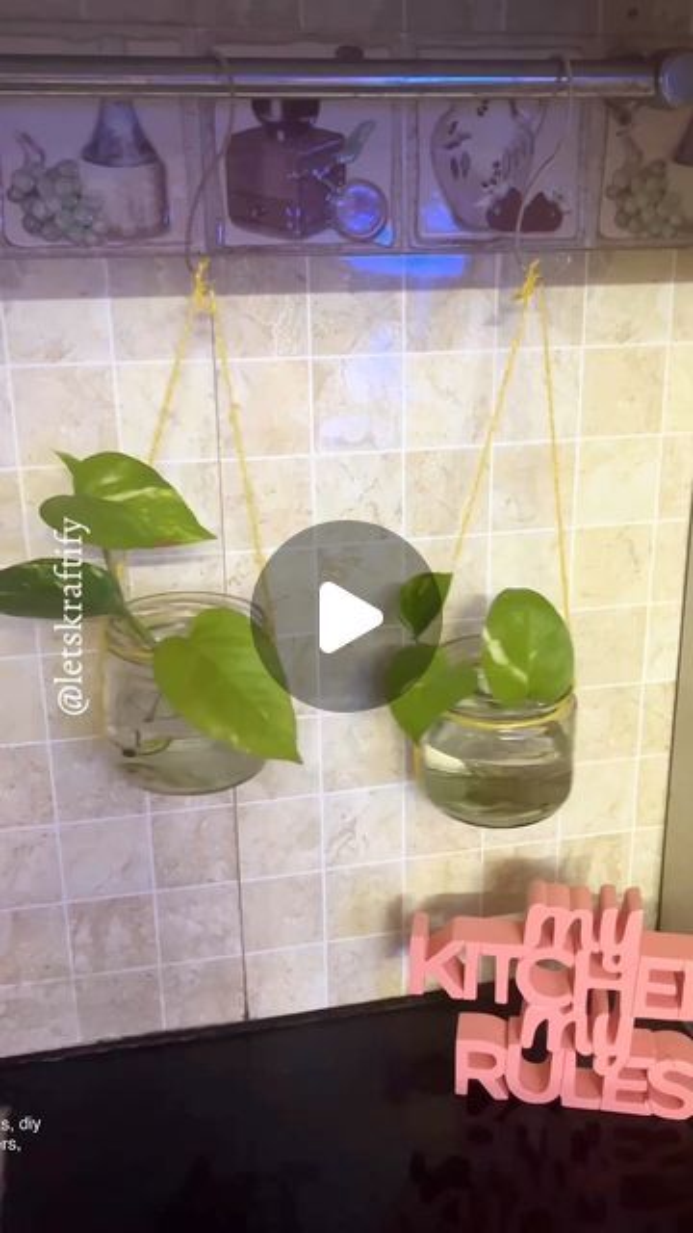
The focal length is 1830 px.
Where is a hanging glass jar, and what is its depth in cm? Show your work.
Position in the image: (153, 715)
Opposite edges: (141, 598), (183, 794)
Span in the image = sqrt((183 - 141)**2 + (794 - 598)**2) = 200 px
Physical span ~ 10.4 cm
Distance from the camera = focal length * physical span / span in the image = 1830 * 10.4 / 200 = 95.2 cm
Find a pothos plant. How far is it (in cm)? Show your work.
Position in the image: (499, 665)
Opposite edges: (389, 669), (570, 642)
Span in the image = sqrt((570 - 389)**2 + (669 - 642)**2) = 183 px
Physical span ~ 9.5 cm
Distance from the camera = focal length * physical span / span in the image = 1830 * 9.5 / 183 = 95.0 cm
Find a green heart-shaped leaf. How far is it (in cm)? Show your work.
Position in the image: (124, 505)
Opposite edges: (51, 498), (210, 532)
Span in the image = sqrt((210 - 51)**2 + (532 - 498)**2) = 163 px
Physical span ~ 8.1 cm
Distance from the camera = focal length * physical span / span in the image = 1830 * 8.1 / 163 = 90.9 cm
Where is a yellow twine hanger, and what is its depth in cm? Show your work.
Position in the image: (480, 469)
Opposite edges: (491, 731), (538, 261)
Span in the image = sqrt((538 - 491)**2 + (731 - 261)**2) = 472 px
Physical span ~ 24.6 cm
Distance from the camera = focal length * physical span / span in the image = 1830 * 24.6 / 472 = 95.4 cm
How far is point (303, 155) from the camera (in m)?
0.913
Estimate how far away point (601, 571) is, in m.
1.022
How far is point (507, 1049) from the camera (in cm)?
99.8
